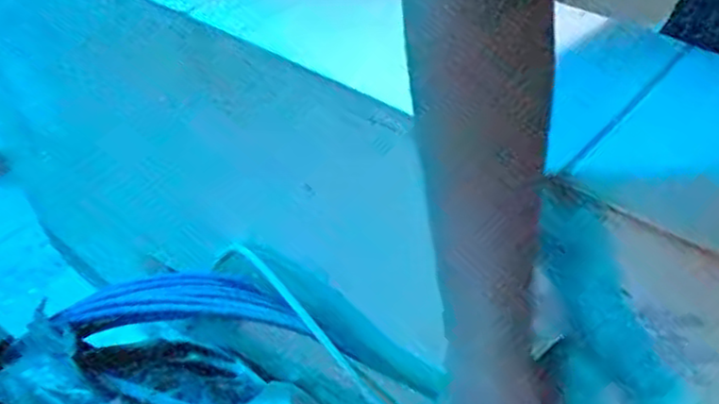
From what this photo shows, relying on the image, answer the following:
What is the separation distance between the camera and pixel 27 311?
1346 mm

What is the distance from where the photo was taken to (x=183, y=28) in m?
0.730

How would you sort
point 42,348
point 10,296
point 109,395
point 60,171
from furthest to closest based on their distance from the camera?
1. point 10,296
2. point 60,171
3. point 42,348
4. point 109,395

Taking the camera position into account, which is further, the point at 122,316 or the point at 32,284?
the point at 32,284

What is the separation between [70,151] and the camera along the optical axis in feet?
3.523

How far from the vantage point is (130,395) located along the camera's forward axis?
554 mm

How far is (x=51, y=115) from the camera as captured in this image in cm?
102.8

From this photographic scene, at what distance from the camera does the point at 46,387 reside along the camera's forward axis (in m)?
0.570

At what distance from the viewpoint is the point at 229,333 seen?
64.2 cm

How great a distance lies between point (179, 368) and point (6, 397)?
136mm

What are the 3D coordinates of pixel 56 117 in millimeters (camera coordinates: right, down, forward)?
(-430, -120, 1023)

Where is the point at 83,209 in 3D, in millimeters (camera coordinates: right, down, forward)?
(-462, 12, 1208)

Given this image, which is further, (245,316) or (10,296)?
(10,296)

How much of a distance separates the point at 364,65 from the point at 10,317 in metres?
0.956

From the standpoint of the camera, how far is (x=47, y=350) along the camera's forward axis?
0.609 m

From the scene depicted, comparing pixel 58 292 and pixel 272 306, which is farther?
pixel 58 292

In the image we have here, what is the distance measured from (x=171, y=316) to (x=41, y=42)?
43.7cm

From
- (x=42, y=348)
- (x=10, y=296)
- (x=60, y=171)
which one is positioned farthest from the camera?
(x=10, y=296)

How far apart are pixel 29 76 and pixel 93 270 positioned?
0.479 meters

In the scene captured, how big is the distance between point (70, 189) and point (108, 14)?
501mm

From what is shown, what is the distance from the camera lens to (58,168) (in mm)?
1127

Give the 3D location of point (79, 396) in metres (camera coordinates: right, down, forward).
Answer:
(-0.217, 0.151, 0.560)

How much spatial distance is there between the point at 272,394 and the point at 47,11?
1.651 ft
